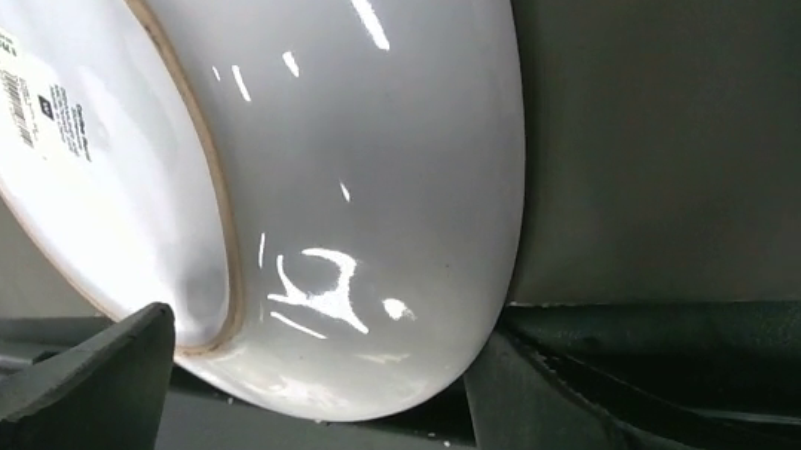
Input: How far left or right of the fingertips is the white plate near (332,12) (centimeters)?
Output: 0.4 right
